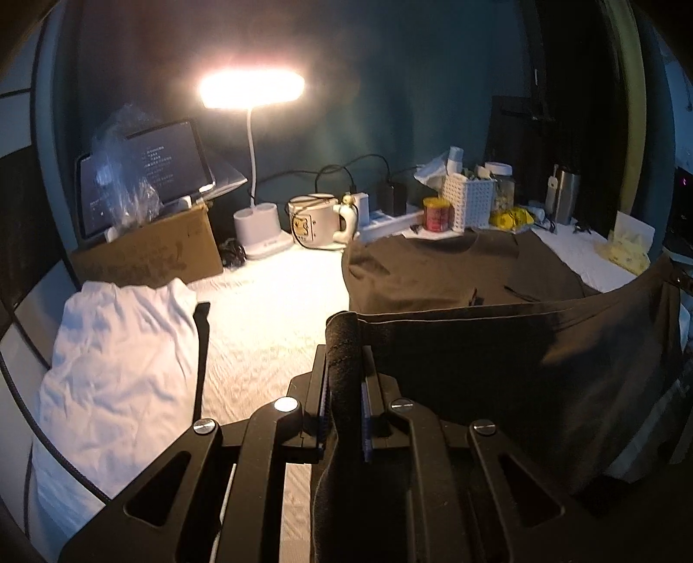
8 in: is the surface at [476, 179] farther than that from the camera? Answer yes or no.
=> Yes
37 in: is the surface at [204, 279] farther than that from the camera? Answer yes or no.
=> No
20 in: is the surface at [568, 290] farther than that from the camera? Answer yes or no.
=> No
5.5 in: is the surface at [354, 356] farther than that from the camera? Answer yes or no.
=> No
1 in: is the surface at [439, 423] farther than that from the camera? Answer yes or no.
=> Yes
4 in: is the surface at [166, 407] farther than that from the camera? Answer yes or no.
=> Yes
